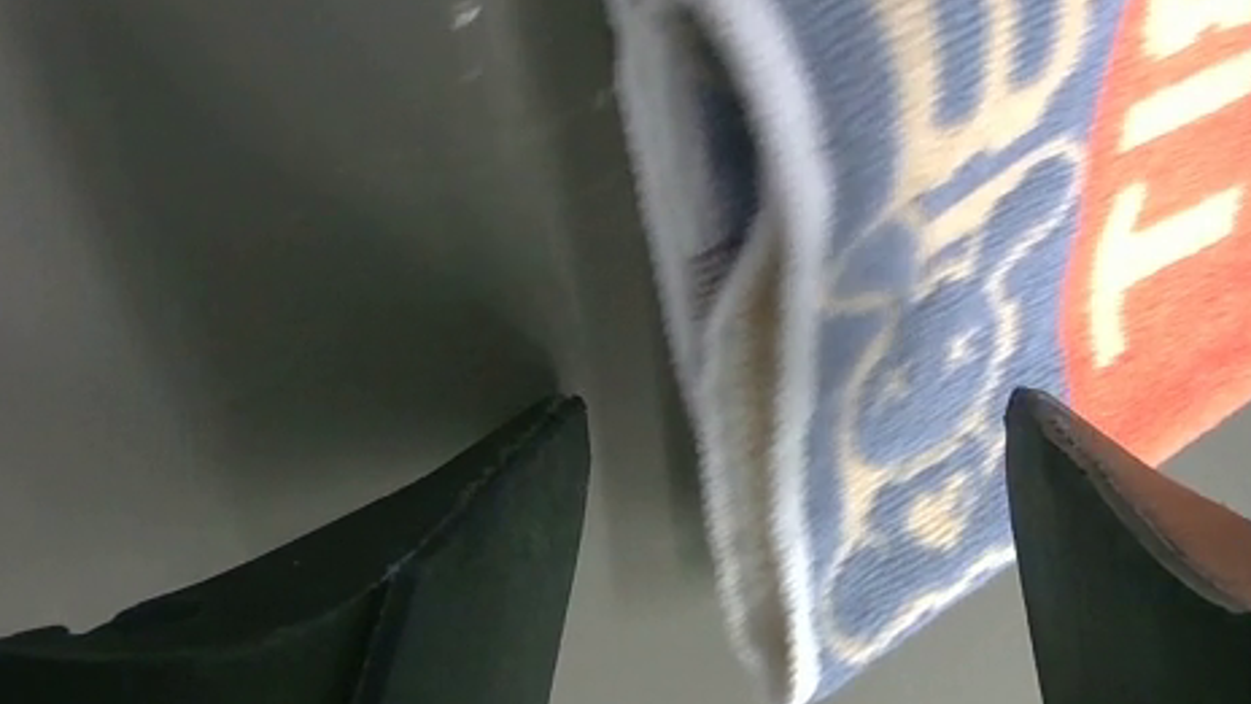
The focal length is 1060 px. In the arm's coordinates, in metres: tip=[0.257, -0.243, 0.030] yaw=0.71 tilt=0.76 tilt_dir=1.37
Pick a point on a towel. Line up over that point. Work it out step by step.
Towel: pixel (1095, 98)
Spot straight below the gripper: (788, 417)
Offset right in the picture ≈ 0.056 m
Offset up in the picture ≈ 0.038 m
Picture right, in the arm's axes = (cos(yaw), sin(yaw)) = (cos(0.71), sin(0.71)) = (0.758, 0.652)
Picture up, in the arm's axes = (-sin(yaw), cos(yaw)) = (-0.652, 0.758)
Move = offset right × picture right + offset up × picture up = 0.056 × (0.758, 0.652) + 0.038 × (-0.652, 0.758) = (0.018, 0.065) m
Goal = tip + move = (0.257, -0.243) + (0.018, 0.065) = (0.275, -0.178) m
Length of the move = √(0.018² + 0.065²) = 0.067 m
Lined up to begin with (within 0.02 m)? 0.067 ≥ 0.02, so no
